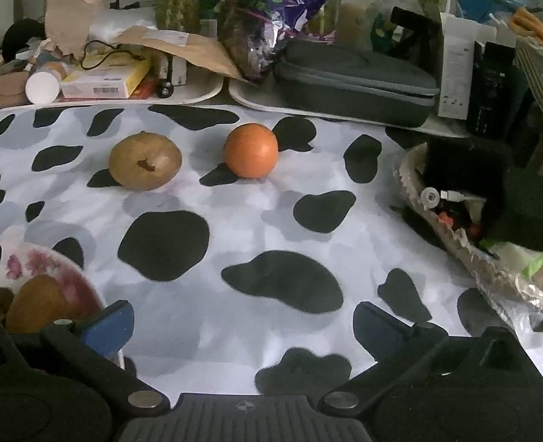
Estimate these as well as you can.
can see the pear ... yes
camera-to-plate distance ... 19 cm
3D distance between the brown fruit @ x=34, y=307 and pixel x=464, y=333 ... 30 cm
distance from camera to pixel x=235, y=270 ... 24 cm
